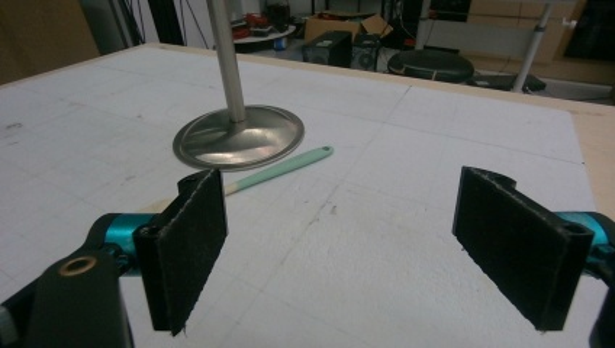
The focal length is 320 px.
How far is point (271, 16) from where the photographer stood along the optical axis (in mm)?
3208

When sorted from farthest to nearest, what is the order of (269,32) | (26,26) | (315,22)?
(269,32) > (315,22) > (26,26)

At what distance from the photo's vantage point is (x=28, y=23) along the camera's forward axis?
1499 mm

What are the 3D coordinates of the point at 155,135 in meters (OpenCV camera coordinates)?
(-0.179, -0.045, 0.371)

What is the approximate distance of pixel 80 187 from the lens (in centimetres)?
29.4

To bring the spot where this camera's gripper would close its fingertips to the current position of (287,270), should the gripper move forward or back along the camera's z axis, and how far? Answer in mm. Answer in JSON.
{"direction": "forward", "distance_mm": 100}

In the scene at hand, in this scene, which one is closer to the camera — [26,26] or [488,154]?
[488,154]

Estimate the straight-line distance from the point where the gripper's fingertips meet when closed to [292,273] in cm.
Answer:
11.7

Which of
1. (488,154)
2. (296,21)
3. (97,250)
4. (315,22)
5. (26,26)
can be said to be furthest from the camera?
(296,21)

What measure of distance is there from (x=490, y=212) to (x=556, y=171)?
276 mm

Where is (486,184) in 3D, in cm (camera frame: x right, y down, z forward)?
(4.9, 0.3, 8.6)

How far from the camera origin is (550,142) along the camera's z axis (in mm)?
330

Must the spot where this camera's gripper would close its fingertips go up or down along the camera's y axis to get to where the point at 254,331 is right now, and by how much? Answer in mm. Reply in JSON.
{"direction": "down", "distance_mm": 84}

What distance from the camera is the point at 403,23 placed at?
102.91 inches

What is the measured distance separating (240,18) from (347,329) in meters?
3.315

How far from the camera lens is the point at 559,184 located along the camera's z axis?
0.903ft

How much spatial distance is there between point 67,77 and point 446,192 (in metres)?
0.641

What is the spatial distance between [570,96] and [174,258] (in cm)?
253.5

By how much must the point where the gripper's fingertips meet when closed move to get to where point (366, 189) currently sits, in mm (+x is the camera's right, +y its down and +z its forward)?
(43, 7, 167)

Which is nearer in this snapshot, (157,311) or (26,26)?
(157,311)

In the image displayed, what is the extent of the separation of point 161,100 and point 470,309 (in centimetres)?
45.1

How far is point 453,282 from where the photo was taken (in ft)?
0.661

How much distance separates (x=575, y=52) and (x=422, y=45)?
97.9 centimetres

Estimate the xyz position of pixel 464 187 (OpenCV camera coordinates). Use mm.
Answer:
(48, 4, 96)

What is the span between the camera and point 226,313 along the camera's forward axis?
0.620ft

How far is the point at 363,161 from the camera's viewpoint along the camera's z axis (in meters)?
0.313

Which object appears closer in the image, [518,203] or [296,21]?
[518,203]
